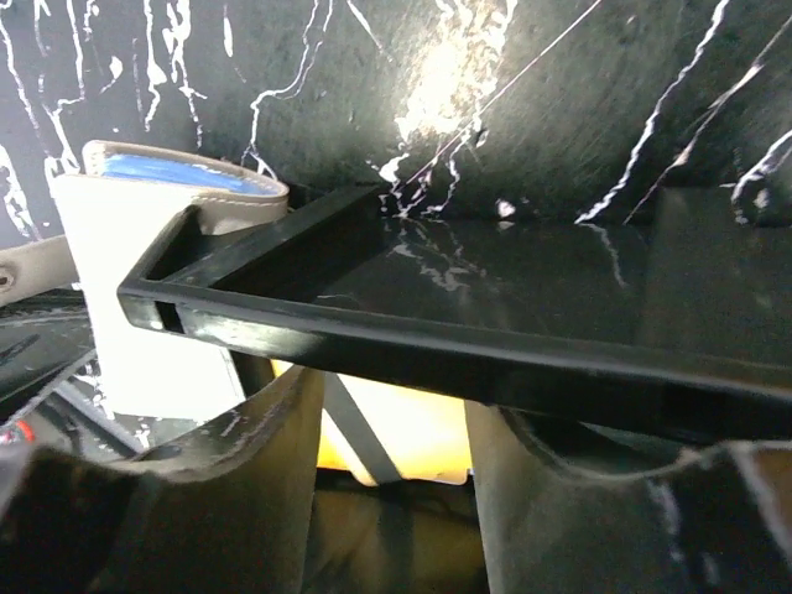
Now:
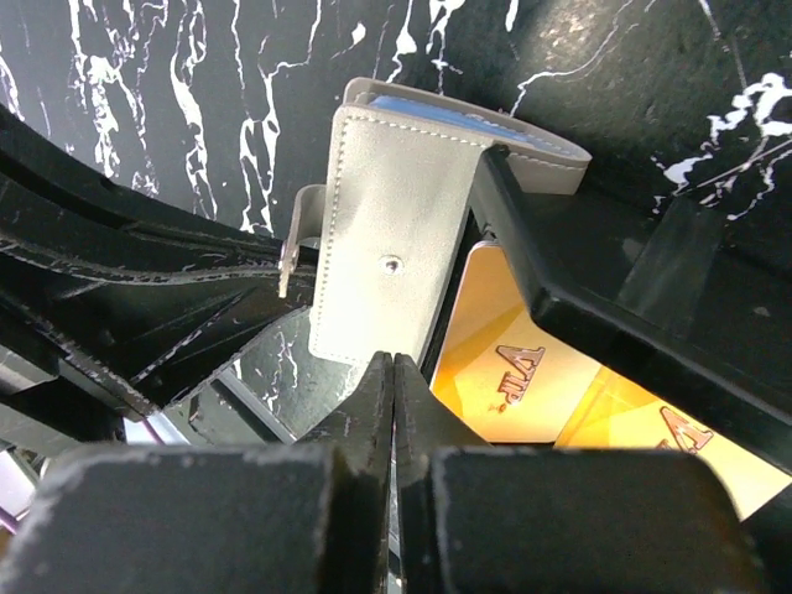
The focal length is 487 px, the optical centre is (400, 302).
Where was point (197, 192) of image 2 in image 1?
[25, 235]
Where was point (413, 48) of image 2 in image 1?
[164, 78]
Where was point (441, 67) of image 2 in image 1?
[189, 94]
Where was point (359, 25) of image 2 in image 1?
[114, 59]
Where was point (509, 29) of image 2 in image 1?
[230, 55]
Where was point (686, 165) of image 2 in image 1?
[393, 164]
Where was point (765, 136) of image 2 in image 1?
[439, 134]
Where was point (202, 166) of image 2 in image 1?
[22, 208]
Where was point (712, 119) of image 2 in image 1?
[398, 122]
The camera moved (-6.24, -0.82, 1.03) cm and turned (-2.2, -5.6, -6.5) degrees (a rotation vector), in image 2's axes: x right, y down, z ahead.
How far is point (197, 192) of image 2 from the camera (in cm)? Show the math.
Match in image 1: (25, 235)
Lens distortion: small
Without the rotation = (25, 235) rotated by (2.2, 5.6, 6.5) degrees = (103, 184)
Disparity in x = 103 - 197 = -94 px
Pixels from centre = 103 - 400 = -297 px
Depth = (focal length * move right - pixels from centre * move ahead) / disparity = (487 * (-6.24) - (-297) * 1.03) / (-94) = (-3038.88 - (-305.91)) / (-94) = -2732.97 / (-94) = 29.1 cm
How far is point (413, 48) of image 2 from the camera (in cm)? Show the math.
Match in image 1: (164, 78)
Lens distortion: small
Without the rotation = (164, 78) rotated by (2.2, 5.6, 6.5) degrees = (243, 42)
Disparity in x = 243 - 413 = -170 px
Pixels from centre = 243 - 400 = -157 px
Depth = (focal length * move right - pixels from centre * move ahead) / disparity = (487 * (-6.24) - (-157) * 1.03) / (-170) = (-3038.88 - (-161.71)) / (-170) = -2877.17 / (-170) = 16.9 cm
